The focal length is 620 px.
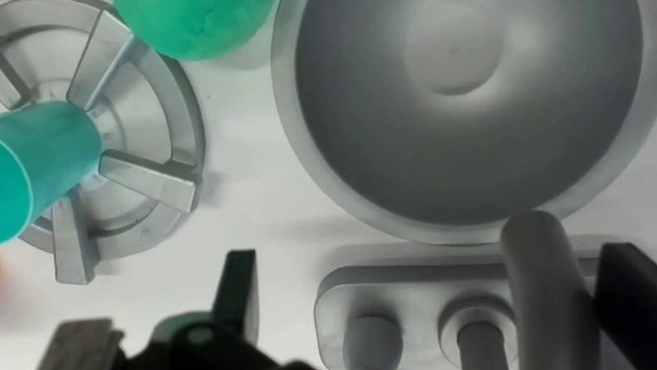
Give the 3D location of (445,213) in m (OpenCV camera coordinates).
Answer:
(0.055, 0.014, 0.293)

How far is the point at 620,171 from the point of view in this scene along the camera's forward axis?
279mm

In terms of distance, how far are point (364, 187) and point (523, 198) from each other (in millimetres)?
73

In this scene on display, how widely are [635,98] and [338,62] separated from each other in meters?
0.129

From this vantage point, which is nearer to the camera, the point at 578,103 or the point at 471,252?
the point at 578,103

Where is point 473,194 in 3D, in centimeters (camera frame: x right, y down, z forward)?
(6.8, 0.5, 29.1)

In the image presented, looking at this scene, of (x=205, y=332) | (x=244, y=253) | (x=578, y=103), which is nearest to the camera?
(x=205, y=332)

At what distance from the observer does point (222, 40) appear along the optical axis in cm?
25.1

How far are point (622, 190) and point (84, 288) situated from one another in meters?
0.282

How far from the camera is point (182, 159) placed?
0.298m

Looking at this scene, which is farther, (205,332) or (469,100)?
(469,100)

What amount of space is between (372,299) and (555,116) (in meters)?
0.119

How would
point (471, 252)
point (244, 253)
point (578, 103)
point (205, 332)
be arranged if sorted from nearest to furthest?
point (205, 332) < point (244, 253) < point (578, 103) < point (471, 252)

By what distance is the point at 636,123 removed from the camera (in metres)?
0.272

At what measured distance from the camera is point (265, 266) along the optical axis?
0.321 metres

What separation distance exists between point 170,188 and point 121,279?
0.082m

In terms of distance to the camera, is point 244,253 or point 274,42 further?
point 274,42

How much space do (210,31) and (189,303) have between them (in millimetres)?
156

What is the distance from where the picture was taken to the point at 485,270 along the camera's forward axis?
0.973 ft

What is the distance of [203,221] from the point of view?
0.318 metres

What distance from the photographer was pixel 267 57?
287 mm

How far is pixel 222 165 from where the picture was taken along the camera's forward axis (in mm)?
307

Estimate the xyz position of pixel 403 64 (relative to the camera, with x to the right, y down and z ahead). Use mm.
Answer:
(34, -55, 290)
